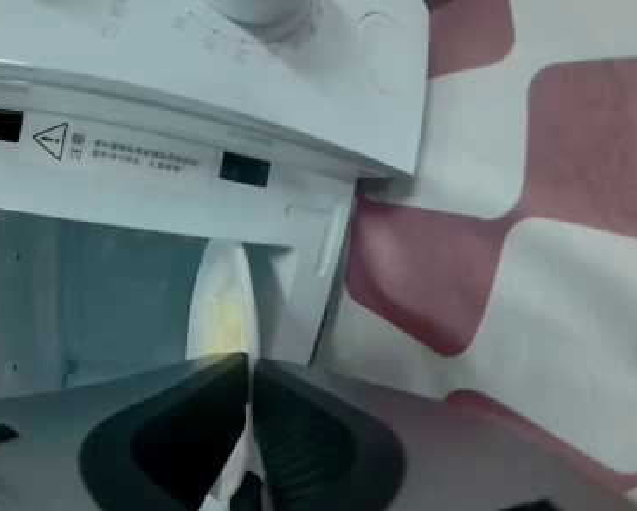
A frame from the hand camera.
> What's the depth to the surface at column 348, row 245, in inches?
That's 6.6 in.
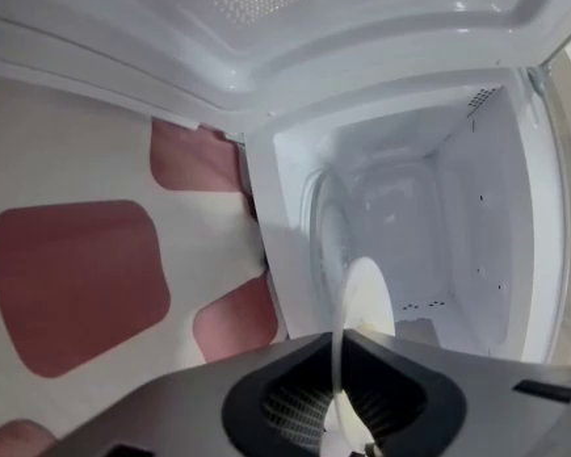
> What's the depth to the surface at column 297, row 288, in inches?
That's 6.0 in.
